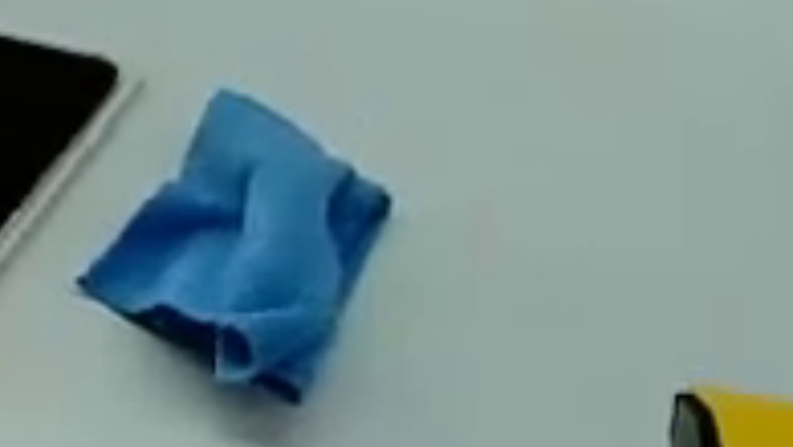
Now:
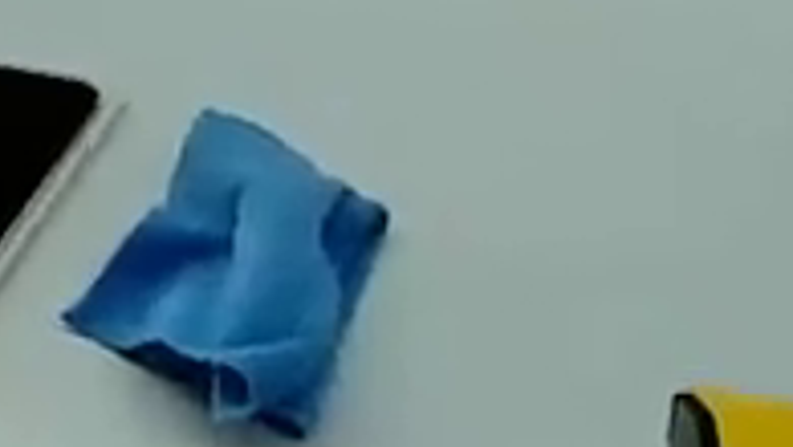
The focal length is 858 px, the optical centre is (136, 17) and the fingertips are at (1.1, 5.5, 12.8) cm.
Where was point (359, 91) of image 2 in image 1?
[370, 78]
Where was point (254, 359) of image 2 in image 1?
[257, 324]
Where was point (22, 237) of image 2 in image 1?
[39, 205]
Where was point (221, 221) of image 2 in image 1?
[232, 197]
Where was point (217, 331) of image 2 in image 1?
[224, 297]
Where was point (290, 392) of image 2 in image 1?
[289, 354]
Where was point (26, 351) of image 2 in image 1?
[39, 312]
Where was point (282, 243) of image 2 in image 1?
[290, 220]
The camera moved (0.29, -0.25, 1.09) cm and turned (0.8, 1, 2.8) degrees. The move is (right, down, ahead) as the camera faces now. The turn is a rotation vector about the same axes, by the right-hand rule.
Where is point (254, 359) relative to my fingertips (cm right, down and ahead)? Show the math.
In image 1: (257, 324)
Lens distortion: too large to triangulate
Depth by eye ≈ 17.9 cm
Right of the camera ≈ 2.6 cm
Down from the camera ≈ 7.6 cm
Offset = (right, down, depth) - fingertips = (2.6, 7.6, 17.9) - (1.1, 5.5, 12.8) = (1.5, 2.1, 5.1) cm
Would closing now pinch that exact spot? no
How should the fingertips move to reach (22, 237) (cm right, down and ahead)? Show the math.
In image 1: (39, 205)
Lens distortion: too large to triangulate
Depth by eye ≈ 26.5 cm
Right of the camera ≈ -3.6 cm
Down from the camera ≈ 7.0 cm
Offset = (right, down, depth) - fingertips = (-3.6, 7.0, 26.5) - (1.1, 5.5, 12.8) = (-4.7, 1.5, 13.7) cm
Would closing now pinch that exact spot? no
